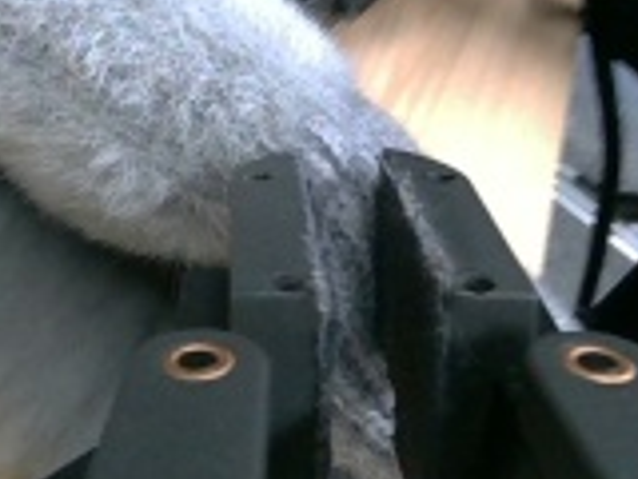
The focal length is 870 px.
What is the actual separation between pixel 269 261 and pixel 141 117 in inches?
2.22

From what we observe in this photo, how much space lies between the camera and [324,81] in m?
0.140

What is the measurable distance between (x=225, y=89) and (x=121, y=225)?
0.030m

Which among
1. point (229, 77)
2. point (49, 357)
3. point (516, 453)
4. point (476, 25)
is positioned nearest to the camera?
point (516, 453)

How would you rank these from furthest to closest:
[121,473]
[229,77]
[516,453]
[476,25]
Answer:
[476,25]
[229,77]
[516,453]
[121,473]

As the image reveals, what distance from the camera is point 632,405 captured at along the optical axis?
6.8 cm

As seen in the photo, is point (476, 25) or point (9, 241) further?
point (476, 25)

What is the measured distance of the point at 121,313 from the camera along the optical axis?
17.8cm

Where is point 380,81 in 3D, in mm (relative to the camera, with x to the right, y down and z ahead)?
(20, -53, 289)

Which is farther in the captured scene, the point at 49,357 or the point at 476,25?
the point at 476,25

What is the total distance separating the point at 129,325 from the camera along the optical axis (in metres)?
0.178

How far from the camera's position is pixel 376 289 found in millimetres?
120

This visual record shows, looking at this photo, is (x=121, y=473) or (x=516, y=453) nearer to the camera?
(x=121, y=473)

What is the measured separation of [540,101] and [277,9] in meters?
0.213

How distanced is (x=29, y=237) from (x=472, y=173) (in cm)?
16.2

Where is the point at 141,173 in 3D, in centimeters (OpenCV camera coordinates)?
(-2.8, -1.0, 13.5)

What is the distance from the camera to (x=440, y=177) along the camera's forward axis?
11.0 centimetres

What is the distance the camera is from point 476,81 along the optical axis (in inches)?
12.59

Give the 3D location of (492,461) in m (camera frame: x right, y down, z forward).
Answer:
(0.016, 0.021, 0.084)

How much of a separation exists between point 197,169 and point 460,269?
6.1cm

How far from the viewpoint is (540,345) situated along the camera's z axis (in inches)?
2.97

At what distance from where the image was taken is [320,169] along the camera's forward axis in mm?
129
